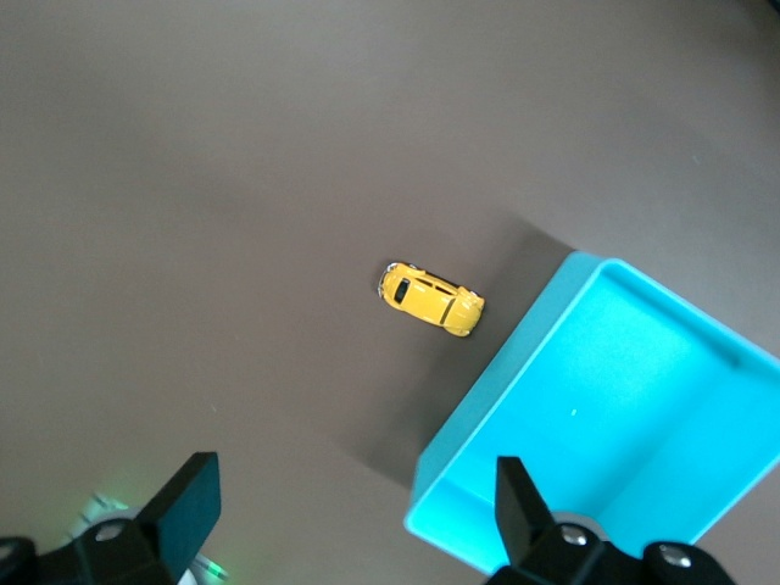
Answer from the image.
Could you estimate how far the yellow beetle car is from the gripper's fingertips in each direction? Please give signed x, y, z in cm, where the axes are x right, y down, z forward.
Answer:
(3.0, -6.2, 30.3)
